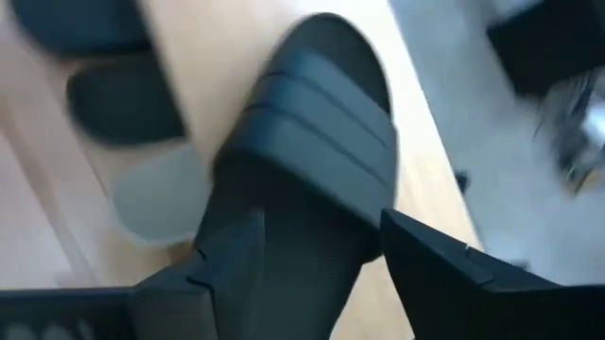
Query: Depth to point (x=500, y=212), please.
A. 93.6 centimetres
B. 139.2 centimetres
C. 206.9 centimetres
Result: C. 206.9 centimetres
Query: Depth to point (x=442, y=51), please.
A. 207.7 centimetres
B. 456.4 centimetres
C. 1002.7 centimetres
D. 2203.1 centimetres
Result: A. 207.7 centimetres
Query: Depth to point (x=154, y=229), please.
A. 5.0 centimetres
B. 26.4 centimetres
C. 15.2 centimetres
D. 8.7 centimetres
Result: B. 26.4 centimetres
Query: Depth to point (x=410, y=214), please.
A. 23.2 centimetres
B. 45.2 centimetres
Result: A. 23.2 centimetres
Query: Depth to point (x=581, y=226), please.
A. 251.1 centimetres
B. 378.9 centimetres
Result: A. 251.1 centimetres
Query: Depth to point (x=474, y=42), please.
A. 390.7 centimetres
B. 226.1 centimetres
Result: B. 226.1 centimetres
